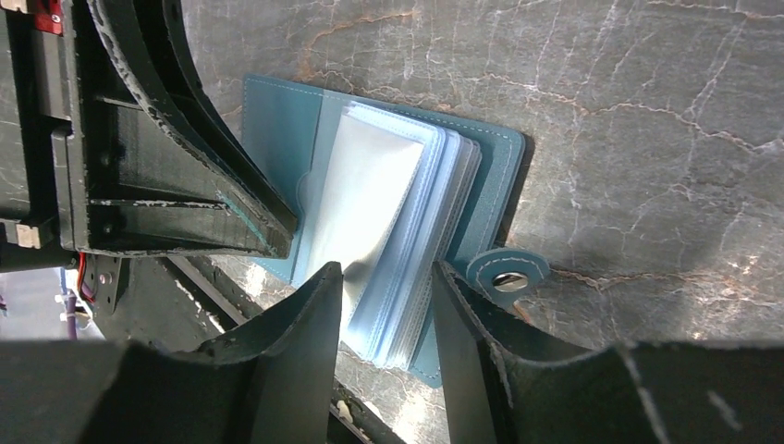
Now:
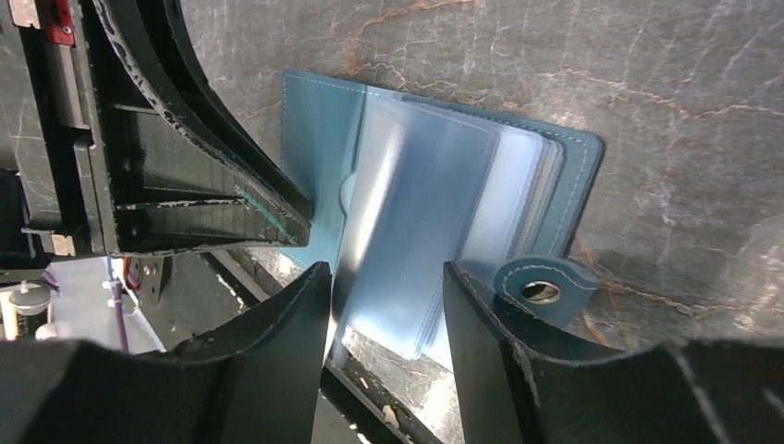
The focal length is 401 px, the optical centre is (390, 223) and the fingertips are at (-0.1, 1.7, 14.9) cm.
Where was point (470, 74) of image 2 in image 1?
[409, 79]
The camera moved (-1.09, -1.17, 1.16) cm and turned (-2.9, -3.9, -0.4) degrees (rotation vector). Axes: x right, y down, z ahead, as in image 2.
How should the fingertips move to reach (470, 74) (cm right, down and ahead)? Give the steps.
Same point in image 1: (409, 79)
Lens distortion: small
Without the rotation = (409, 79) rotated by (2.9, 3.9, 0.4) degrees = (438, 55)
Disparity in x = 438 − 470 = -32 px
Pixels from centre = 438 − 390 = 48 px
Depth = (focal length × move right − pixels from centre × move ahead) ÷ disparity = (401 × (-1.09) − 48 × 1.16) ÷ (-32) = (-437.09 − 55.68) ÷ (-32) = -492.77 ÷ (-32) = 15.4 cm
Right of the camera = (x − centre x) × depth ÷ focal length = (470 − 390) × 15.4 ÷ 401 = 3.1 cm
Down from the camera = (y − centre y) × depth ÷ focal length = (74 − 223) × 15.4 ÷ 401 = -5.7 cm
From the fingertips = (right, down, depth) − fingertips = (3.1, -5.7, 15.4) − (-0.1, 1.7, 14.9) = (3.2, -7.4, 0.5) cm
Between the fingers? no
